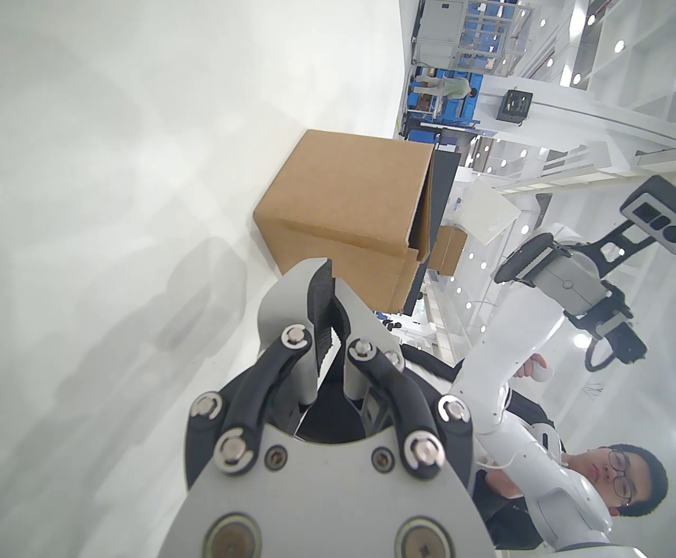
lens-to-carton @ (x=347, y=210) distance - 5.1 inches
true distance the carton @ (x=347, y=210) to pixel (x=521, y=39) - 271.0 inches
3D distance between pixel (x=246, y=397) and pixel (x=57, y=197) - 2.6 inches
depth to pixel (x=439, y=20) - 157.3 inches
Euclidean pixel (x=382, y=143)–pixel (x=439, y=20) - 242.5 inches
